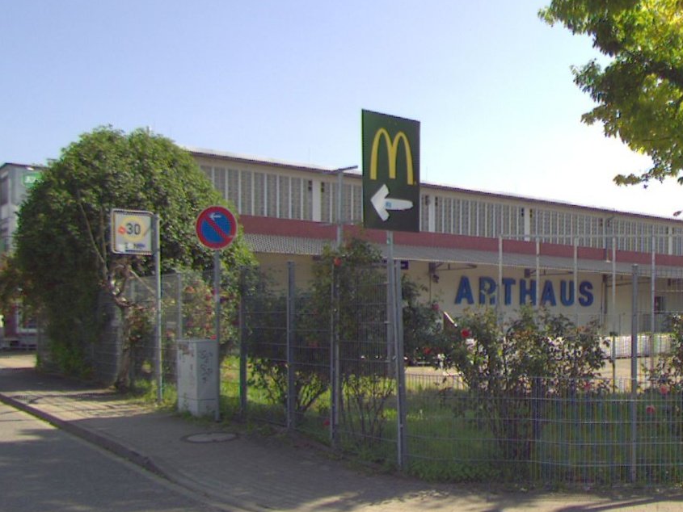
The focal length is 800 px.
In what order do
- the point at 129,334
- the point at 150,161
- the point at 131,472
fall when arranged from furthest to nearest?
1. the point at 150,161
2. the point at 129,334
3. the point at 131,472

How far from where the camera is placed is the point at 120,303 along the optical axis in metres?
14.7

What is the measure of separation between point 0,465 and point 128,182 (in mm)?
9768

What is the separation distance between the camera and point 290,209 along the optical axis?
35.7 meters

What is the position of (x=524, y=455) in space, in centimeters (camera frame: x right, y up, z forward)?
(182, -192, 775)

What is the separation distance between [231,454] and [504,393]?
3168 mm

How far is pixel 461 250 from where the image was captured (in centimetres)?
3884

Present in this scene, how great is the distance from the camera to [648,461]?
7.73m

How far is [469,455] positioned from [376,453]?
1.33 metres

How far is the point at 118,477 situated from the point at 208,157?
2642 centimetres

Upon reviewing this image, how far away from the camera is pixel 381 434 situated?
9236 mm

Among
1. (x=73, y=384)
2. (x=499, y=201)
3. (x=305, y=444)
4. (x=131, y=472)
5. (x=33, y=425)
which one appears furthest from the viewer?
(x=499, y=201)

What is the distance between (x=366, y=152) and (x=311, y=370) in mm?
3169

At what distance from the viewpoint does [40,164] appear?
19187 millimetres

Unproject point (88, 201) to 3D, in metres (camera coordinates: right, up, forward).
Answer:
(-5.10, 1.02, 17.68)

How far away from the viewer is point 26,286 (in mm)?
21627

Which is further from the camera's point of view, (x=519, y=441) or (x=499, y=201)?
(x=499, y=201)

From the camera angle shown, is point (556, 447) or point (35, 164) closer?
point (556, 447)

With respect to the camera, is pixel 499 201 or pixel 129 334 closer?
pixel 129 334

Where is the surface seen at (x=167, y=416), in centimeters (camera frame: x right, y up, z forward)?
(-248, -226, 1201)

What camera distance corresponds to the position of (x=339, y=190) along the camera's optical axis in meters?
9.53

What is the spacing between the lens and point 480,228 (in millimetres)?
41251

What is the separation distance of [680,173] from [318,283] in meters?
9.24
